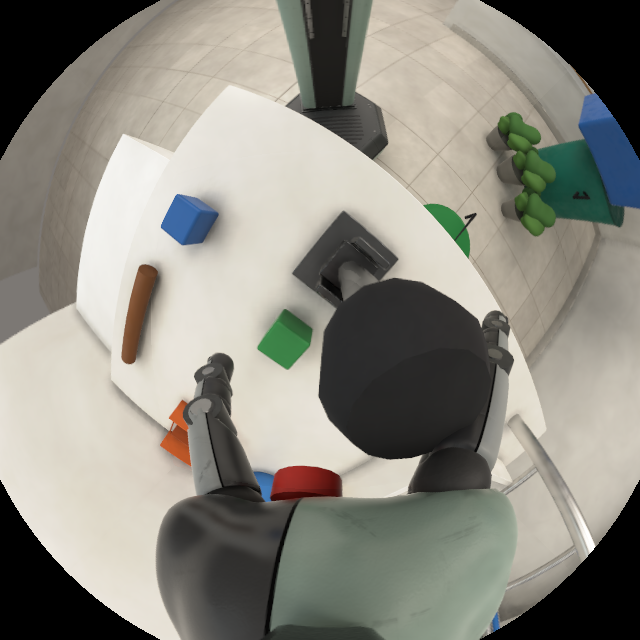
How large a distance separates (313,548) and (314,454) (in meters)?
0.476

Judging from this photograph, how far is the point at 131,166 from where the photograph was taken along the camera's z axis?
26.1 centimetres

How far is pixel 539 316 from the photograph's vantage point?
1.195 meters

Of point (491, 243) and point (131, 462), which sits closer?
point (131, 462)

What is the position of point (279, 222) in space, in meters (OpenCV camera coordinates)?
(-0.051, -0.122, 0.248)

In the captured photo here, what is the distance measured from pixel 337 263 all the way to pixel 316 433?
0.330 metres

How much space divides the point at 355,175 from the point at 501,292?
5.161 ft

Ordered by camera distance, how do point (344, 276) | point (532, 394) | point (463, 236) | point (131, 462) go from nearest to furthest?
point (344, 276) → point (131, 462) → point (532, 394) → point (463, 236)

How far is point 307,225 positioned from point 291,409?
300 millimetres

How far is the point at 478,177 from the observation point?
2.920ft

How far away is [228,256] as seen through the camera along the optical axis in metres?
0.265

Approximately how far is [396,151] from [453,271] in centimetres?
111.6

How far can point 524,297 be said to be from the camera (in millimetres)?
1151

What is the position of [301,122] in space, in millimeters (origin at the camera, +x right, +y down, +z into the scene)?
(-24, -254, 194)

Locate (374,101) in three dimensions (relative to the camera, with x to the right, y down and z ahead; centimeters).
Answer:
(32.1, -128.8, 76.9)

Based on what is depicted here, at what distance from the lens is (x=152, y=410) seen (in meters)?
0.407

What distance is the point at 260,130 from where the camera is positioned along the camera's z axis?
198mm

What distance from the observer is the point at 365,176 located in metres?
0.221

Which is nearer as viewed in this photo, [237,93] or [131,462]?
[237,93]

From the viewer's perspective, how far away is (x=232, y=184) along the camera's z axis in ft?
0.749

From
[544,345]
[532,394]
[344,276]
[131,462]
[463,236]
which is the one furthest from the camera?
[544,345]

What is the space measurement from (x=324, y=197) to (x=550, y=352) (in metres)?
2.341
